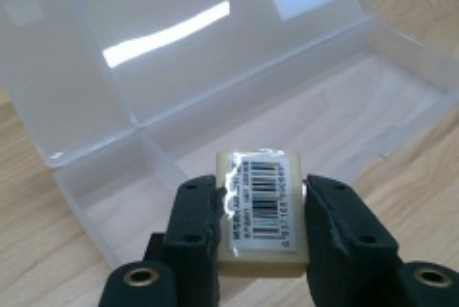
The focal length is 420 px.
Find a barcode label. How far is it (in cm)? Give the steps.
Location: (261, 205)
Opposite edges: (230, 201), (292, 201)
Size in pixels = 292 - 230 = 62 px
True size ≈ 1.6 cm
Distance from the camera = focal length * true size / size in pixels = 420 * 1.6 / 62 = 10.8 cm
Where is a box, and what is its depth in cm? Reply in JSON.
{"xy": [172, 58], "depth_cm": 19.8}
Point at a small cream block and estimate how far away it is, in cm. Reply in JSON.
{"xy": [263, 244], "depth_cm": 9.6}
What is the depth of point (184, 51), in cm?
20.1
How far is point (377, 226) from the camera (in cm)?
8.0
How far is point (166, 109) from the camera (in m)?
0.20
